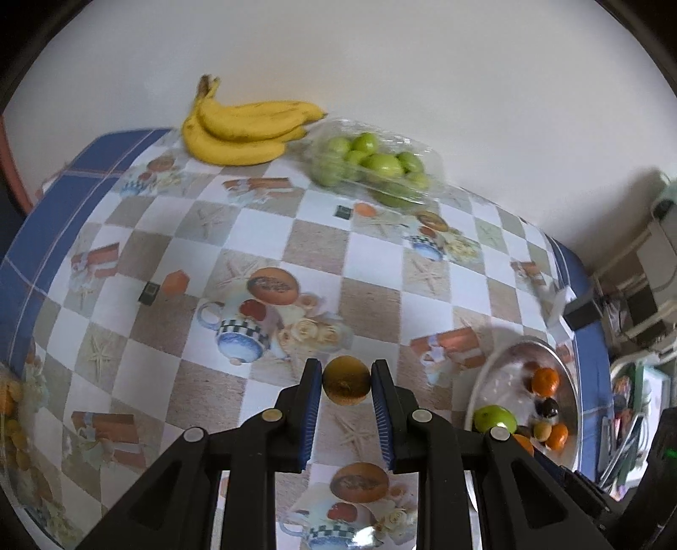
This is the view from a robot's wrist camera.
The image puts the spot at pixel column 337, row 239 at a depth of 28.7 cm.
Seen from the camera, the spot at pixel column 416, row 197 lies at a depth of 31.4 cm.
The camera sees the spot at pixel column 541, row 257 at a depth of 38.6 cm.
